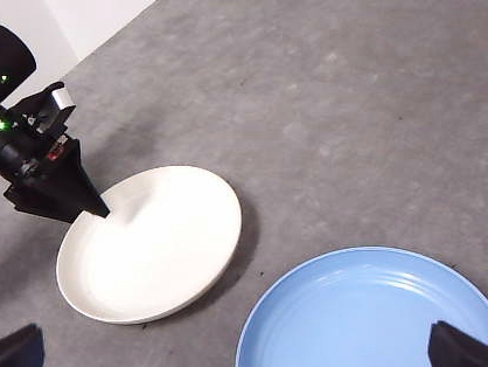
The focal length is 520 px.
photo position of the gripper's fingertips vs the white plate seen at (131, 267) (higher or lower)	lower
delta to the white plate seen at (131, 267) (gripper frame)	left by 0.108 m, then down by 0.177 m, then forward by 0.384 m
